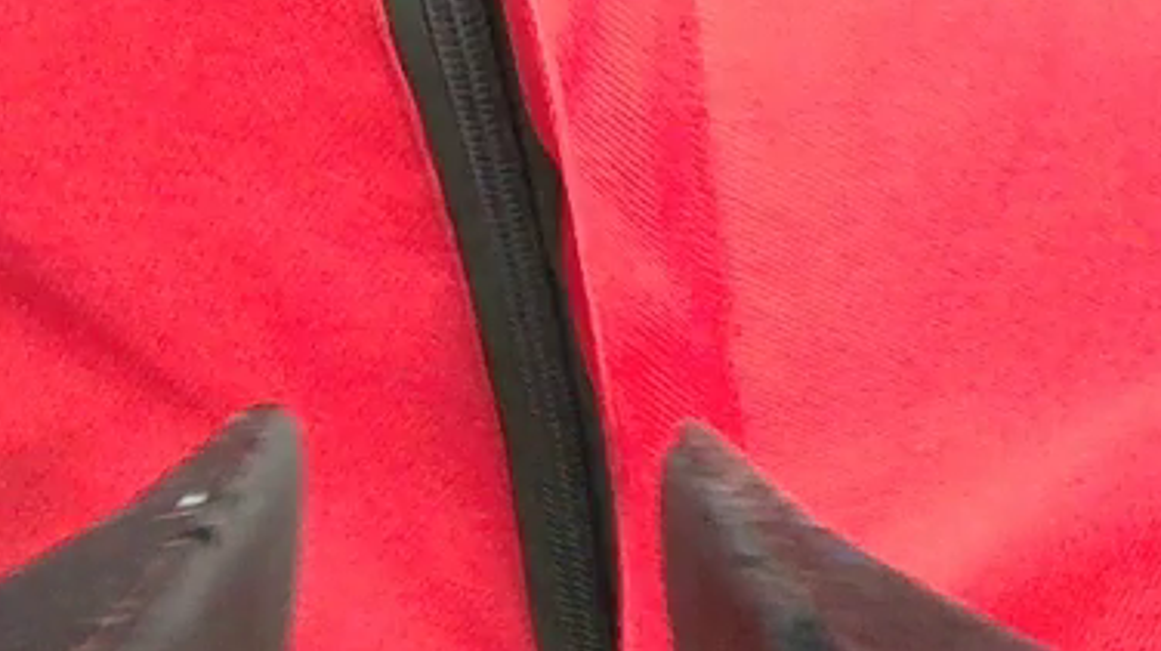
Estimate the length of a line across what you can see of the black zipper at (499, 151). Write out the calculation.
Physical size: about 1.6 cm
Edge pixels: (434, 167), (542, 141)
Apparent size = sqrt((542 - 434)^2 + (167 - 141)^2) = 111 px
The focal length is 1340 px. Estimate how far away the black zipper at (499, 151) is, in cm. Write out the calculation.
Depth = focal length * physical size / apparent size = 1340 * 1.6 / 111 = 19.3 cm
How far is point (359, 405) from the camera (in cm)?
21.2
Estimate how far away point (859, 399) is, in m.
0.22
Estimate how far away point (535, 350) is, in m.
0.21
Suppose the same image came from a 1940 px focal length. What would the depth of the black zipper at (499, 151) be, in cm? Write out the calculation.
Depth = focal length * physical size / apparent size = 1940 * 1.6 / 111 = 28.0 cm
